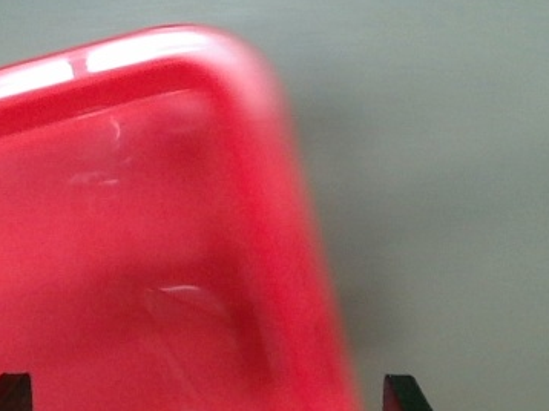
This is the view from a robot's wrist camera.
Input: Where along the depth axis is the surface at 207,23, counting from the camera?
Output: It's roughly 237 mm from the lens.
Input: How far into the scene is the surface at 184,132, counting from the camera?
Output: The surface at 184,132 sits about 244 mm away.
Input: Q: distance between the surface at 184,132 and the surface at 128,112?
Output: Straight line: 24 mm.
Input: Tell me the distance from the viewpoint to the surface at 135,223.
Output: Looks like 249 mm.
